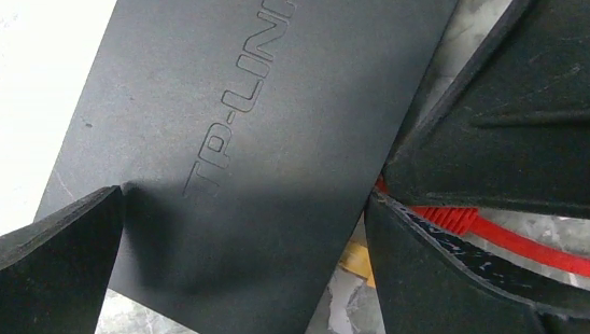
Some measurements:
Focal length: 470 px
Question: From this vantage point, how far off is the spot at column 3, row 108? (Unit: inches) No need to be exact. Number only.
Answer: 7

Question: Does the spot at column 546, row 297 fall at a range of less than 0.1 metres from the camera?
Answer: yes

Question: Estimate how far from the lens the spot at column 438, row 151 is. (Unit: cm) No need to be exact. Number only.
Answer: 13

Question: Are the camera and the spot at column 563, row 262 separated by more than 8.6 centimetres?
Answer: yes

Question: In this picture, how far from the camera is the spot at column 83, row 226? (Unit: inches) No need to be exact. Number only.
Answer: 4

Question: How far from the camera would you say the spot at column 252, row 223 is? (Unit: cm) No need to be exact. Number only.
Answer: 15

